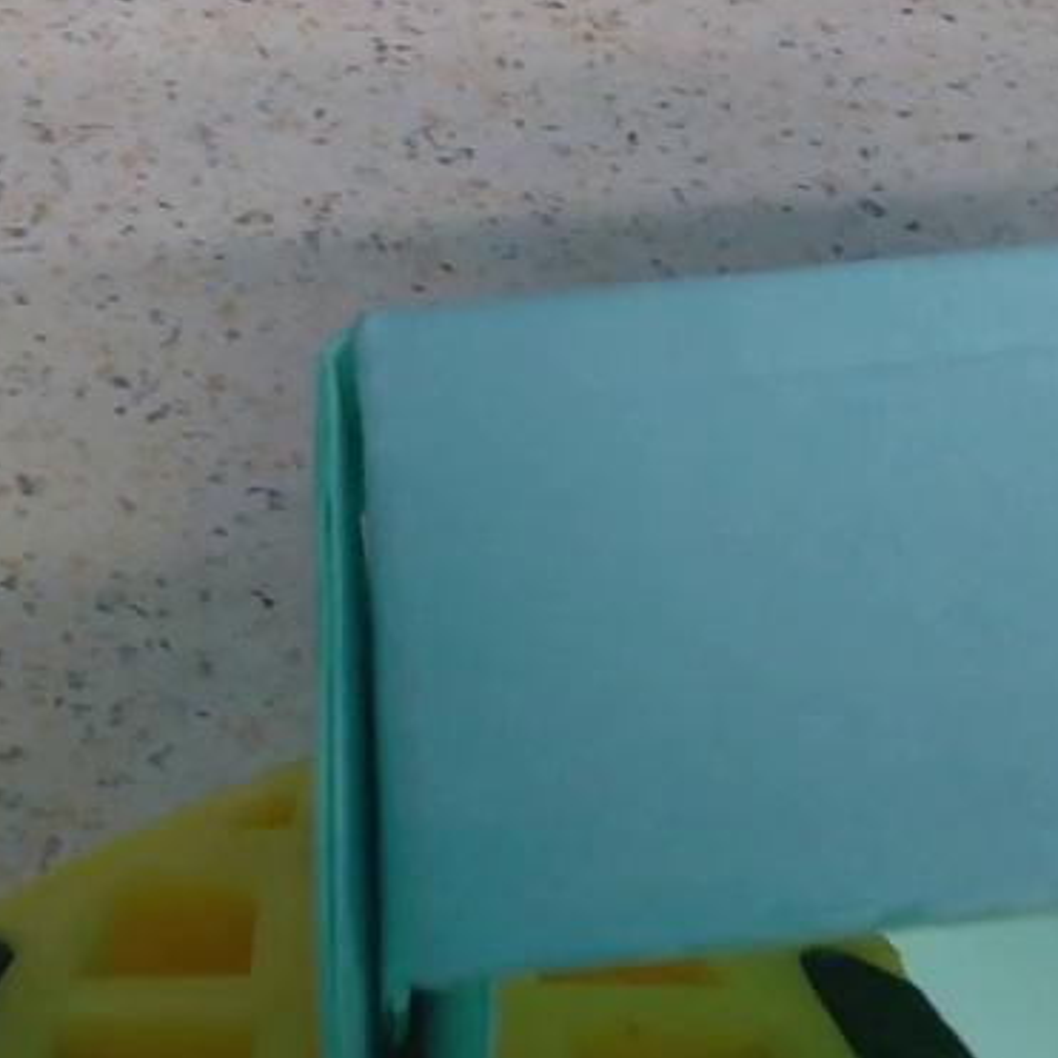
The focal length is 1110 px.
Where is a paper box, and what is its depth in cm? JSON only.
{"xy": [782, 605], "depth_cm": 5.4}
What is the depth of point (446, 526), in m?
0.06
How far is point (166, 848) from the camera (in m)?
0.07
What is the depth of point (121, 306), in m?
0.18
